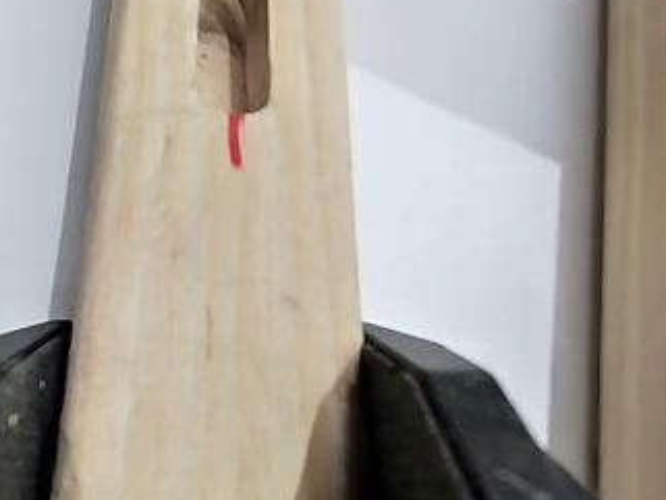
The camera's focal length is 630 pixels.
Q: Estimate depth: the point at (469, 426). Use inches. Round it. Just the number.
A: 3
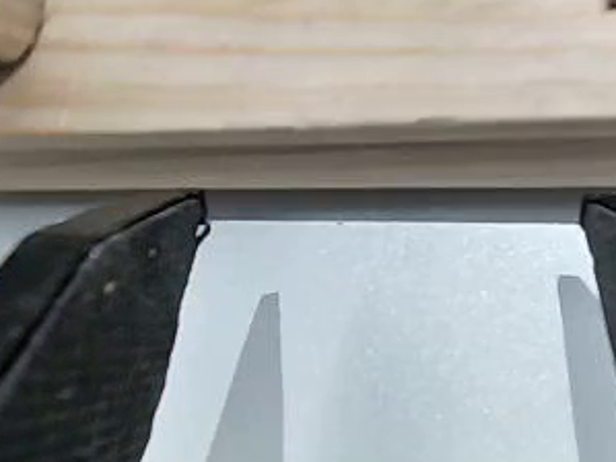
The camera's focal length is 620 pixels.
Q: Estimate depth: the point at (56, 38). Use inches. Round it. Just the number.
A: 5
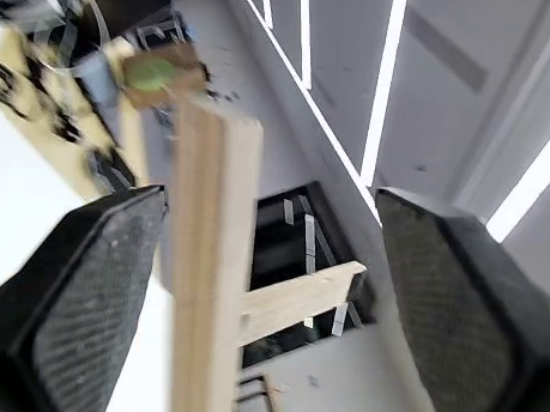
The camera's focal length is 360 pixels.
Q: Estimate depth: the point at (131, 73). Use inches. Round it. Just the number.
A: 48
